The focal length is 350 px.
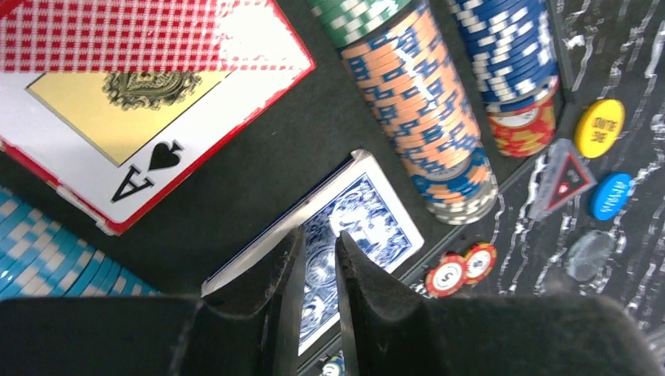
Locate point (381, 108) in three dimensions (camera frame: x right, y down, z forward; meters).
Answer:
(0.020, -0.032, 0.144)

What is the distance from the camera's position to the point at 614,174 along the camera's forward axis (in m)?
0.341

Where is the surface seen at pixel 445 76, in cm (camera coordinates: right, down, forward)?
(4.4, -4.3, 13.8)

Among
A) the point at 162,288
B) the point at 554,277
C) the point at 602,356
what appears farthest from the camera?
the point at 554,277

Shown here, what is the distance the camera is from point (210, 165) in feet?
0.421

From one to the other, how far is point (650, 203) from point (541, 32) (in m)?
0.375

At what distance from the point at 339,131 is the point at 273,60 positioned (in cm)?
4.1

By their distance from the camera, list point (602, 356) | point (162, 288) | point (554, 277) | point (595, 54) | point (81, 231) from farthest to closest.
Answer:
point (554, 277) → point (595, 54) → point (162, 288) → point (81, 231) → point (602, 356)

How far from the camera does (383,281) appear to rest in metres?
0.087

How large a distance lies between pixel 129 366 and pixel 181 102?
96 millimetres

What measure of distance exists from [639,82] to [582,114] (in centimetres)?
6.9

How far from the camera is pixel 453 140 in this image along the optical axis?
0.150 meters

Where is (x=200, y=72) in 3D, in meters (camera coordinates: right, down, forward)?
(-0.042, -0.036, 0.109)

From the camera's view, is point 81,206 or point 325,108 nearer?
point 81,206

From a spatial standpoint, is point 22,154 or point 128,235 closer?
point 22,154

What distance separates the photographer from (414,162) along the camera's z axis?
16.0 centimetres

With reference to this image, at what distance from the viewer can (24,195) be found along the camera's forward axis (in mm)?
108

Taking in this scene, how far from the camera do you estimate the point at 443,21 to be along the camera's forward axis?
14.6cm

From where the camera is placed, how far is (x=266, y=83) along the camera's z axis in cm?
11.8

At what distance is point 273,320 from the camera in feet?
0.230

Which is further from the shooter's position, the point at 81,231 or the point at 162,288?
the point at 162,288

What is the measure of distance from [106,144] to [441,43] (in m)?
0.123

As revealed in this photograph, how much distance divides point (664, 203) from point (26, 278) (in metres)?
0.568
